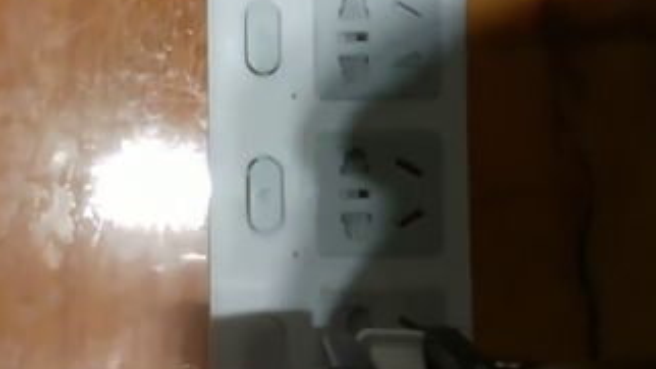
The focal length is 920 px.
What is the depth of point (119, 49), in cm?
27.7
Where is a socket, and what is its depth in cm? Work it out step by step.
Position in the image: (377, 31)
Edge pixels: (314, 36), (441, 36)
Apparent span = 441 - 314 = 127 px
Physical span: about 3.4 cm
Distance from the camera = focal length * physical span / apparent span = 920 * 3.4 / 127 = 24.6 cm
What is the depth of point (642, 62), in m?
0.277
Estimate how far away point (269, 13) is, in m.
0.245
